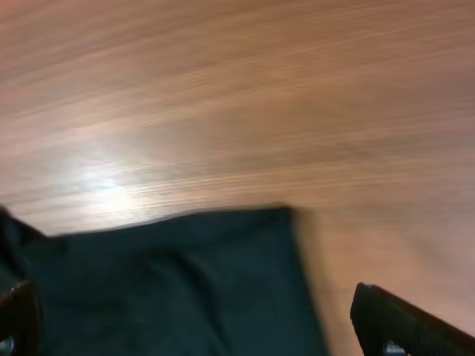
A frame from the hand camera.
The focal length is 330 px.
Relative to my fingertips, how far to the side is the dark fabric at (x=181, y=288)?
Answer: Maybe 1.9 centimeters left.
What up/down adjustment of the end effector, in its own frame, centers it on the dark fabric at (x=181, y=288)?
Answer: Move 12.3 centimeters down.
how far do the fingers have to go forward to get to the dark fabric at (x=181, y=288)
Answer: Around 13.5 centimeters forward.
